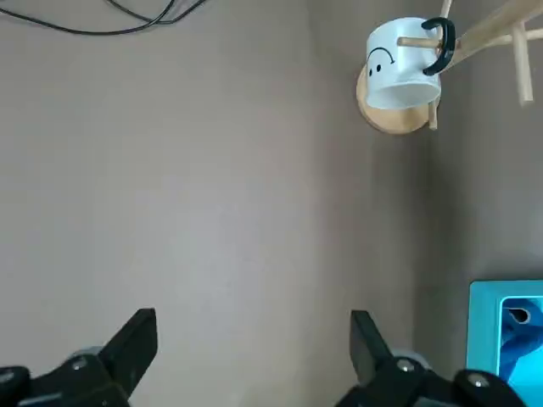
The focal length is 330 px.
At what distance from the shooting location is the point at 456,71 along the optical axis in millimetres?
592

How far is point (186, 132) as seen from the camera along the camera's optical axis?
609mm

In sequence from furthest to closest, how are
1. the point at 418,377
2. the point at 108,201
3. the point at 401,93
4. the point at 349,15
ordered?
1. the point at 108,201
2. the point at 349,15
3. the point at 401,93
4. the point at 418,377

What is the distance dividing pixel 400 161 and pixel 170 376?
24.44 inches

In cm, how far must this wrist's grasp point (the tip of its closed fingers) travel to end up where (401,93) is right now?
37.2

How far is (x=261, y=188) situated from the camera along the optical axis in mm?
619

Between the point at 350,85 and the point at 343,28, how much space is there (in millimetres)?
101

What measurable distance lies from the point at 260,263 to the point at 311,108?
1.004 ft

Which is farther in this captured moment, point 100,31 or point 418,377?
point 100,31

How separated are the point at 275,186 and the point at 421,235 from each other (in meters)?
0.294

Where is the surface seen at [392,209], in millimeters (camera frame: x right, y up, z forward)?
(226, -3, 622)

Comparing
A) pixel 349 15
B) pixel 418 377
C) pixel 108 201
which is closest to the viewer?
pixel 418 377

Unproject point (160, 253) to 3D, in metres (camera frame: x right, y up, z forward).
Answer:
(-0.216, -0.087, 0.634)

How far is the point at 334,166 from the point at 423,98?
20.9cm

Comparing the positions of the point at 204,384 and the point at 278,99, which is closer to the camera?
the point at 278,99

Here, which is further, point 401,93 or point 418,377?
point 401,93

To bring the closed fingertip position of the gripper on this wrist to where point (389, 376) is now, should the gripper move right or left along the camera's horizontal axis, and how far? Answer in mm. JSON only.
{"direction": "right", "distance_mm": 40}

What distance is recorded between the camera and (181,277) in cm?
63.9

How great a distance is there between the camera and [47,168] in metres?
0.618

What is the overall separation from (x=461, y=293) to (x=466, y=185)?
21.2 cm

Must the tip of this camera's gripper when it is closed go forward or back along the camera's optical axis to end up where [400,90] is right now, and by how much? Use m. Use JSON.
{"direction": "forward", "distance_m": 0.255}

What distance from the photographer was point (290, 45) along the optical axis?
59.0 cm

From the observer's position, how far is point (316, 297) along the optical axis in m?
0.641

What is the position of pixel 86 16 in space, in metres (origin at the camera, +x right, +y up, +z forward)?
(-0.335, 0.346, 0.587)

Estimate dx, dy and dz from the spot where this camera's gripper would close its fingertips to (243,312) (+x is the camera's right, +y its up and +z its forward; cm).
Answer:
(-4.9, -15.4, 49.0)

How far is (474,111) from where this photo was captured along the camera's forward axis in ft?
1.969

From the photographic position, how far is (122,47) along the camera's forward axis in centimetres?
59.3
